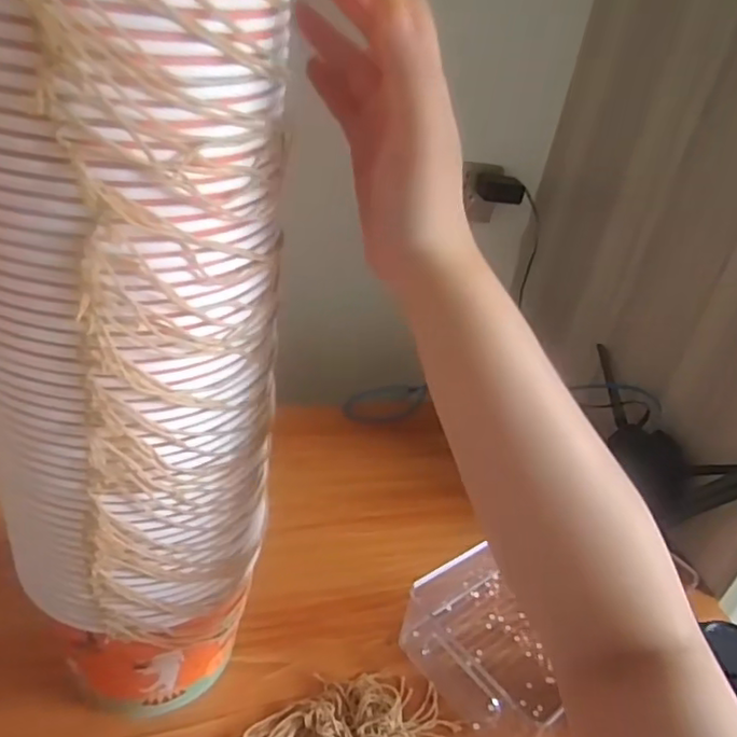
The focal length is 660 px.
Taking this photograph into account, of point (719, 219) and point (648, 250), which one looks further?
point (648, 250)

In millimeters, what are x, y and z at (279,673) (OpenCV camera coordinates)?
(-72, 260, 553)

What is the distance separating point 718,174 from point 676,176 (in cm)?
6.3

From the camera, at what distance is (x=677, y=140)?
0.741m

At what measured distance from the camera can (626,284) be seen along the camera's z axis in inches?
32.09

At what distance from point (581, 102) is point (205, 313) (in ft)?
2.456

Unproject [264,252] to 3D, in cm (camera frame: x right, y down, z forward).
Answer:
(-5.1, -5.7, 34.1)

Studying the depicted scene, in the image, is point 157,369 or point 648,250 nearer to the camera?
point 157,369

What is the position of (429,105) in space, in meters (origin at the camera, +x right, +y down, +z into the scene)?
(0.028, -0.113, 0.290)

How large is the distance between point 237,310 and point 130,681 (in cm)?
30.5

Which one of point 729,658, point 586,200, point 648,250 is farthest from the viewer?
point 586,200

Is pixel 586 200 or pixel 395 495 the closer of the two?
pixel 395 495

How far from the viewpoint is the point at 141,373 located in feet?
1.052

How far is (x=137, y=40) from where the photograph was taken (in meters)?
0.242

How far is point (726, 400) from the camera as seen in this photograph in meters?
0.670

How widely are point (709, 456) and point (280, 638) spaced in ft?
1.618

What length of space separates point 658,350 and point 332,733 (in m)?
0.556

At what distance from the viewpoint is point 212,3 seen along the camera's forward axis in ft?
0.833

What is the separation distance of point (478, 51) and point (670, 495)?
1.975 ft

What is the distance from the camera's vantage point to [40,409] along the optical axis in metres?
0.336

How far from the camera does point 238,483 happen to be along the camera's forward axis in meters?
0.408

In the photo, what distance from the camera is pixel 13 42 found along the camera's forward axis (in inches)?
9.52

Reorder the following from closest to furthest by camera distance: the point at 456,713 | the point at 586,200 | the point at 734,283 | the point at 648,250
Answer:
the point at 456,713
the point at 734,283
the point at 648,250
the point at 586,200
